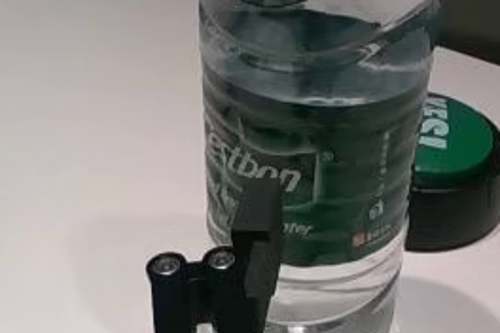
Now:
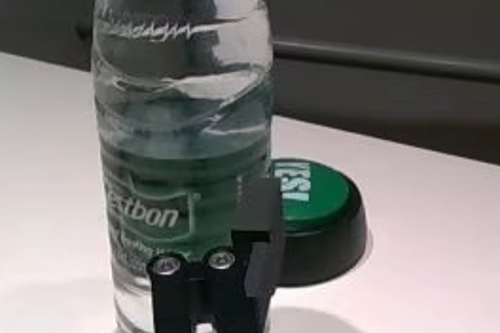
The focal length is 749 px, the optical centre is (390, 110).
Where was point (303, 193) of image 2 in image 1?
[440, 139]
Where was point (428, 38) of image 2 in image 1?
out of view
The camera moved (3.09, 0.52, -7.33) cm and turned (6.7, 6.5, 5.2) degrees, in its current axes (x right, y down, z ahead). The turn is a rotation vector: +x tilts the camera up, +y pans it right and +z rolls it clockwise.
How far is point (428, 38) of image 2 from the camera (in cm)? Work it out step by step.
In image 1: out of view, so can't triangulate
Depth by eye ≈ 101.4 cm
